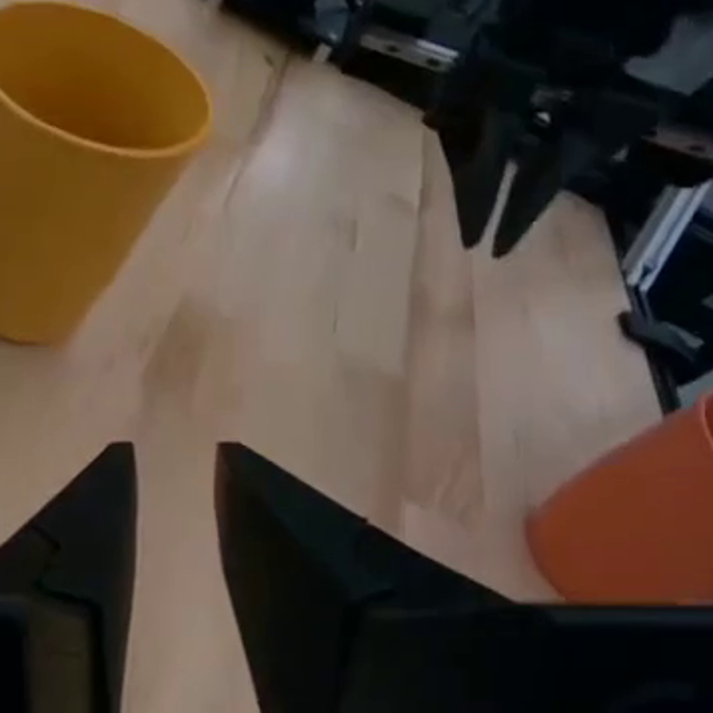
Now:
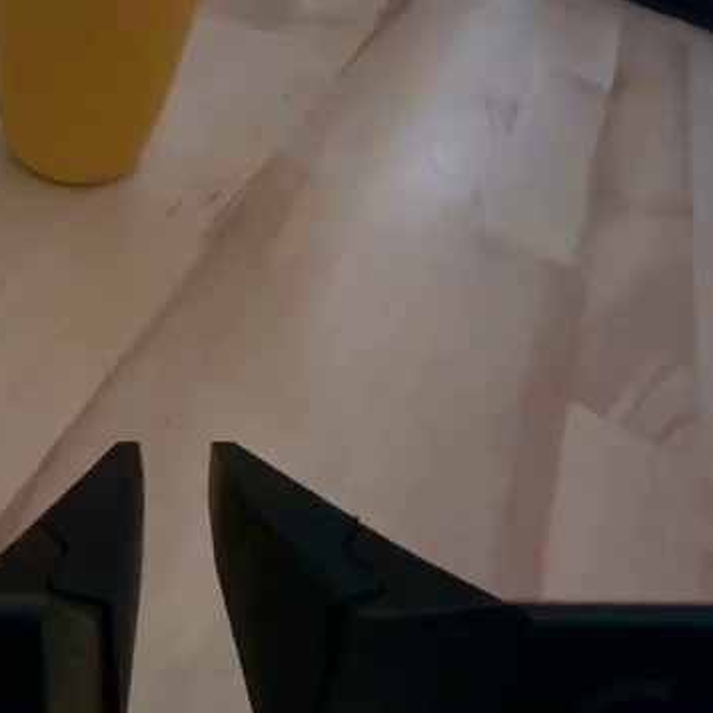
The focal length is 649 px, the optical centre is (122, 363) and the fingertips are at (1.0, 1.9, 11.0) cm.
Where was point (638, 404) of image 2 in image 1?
[445, 496]
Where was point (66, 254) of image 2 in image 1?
[34, 416]
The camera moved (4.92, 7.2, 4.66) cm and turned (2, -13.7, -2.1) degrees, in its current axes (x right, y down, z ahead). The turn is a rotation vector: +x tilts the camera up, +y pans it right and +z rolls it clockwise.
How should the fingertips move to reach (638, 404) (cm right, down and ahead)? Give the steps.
Same point in image 1: (445, 496)
Lens distortion: small
Without the rotation = (445, 496) rotated by (-2, 13.7, 2.1) degrees = (667, 562)
Disparity in y = 562 - 404 = 158 px
Pixels from centre = 562 - 363 = 199 px
Depth = (focal length * move down - pixels from centre * move ahead) / disparity = (649 * 7.2 - 199 * 4.66) / 158 = (4672.8 - 927.34) / 158 = 3745.46 / 158 = 23.7 cm
Right of the camera ≈ 19.1 cm
Down from the camera ≈ 1.5 cm
From the fingertips = (right, down, depth) - fingertips = (19.1, 1.5, 23.7) - (1.0, 1.9, 11.0) = (18.1, -0.4, 12.7) cm
Between the fingers? no
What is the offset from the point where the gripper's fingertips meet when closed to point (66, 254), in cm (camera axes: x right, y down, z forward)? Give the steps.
Same point in image 1: (34, 416)
Lens distortion: small
Without the rotation = (34, 416) rotated by (-2, 13.7, 2.1) degrees = (188, 438)
Disparity in y = 438 - 254 = 184 px
Pixels from centre = 438 - 363 = 75 px
Depth = (focal length * move down - pixels from centre * move ahead) / disparity = (649 * 7.2 - 75 * 4.66) / 184 = (4672.8 - 349.5) / 184 = 4323.3 / 184 = 23.5 cm
Right of the camera = (x - centre x) * depth / focal length = (66 - 122) * 23.5 / 649 = -2.0 cm
Down from the camera = (y - centre y) * depth / focal length = (254 - 363) * 23.5 / 649 = -3.9 cm
From the fingertips = (right, down, depth) - fingertips = (-2.0, -3.9, 23.5) - (1.0, 1.9, 11.0) = (-3.0, -5.8, 12.5) cm
Between the fingers? no
